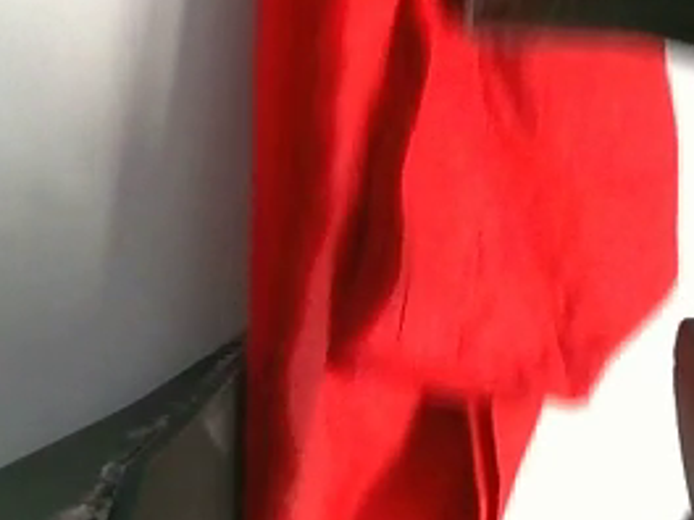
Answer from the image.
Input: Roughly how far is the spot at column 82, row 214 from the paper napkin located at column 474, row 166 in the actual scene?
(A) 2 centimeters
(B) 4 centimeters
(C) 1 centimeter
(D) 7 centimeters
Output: (D)
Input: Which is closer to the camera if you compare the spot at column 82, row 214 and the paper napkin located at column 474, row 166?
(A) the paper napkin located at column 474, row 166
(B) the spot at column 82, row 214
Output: (B)
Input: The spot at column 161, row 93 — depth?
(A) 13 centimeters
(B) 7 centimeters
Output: (A)
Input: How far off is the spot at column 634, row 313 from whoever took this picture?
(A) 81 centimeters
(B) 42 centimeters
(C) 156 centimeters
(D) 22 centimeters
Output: (D)
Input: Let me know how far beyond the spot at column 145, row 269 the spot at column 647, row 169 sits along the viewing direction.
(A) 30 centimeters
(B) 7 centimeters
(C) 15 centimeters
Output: (B)
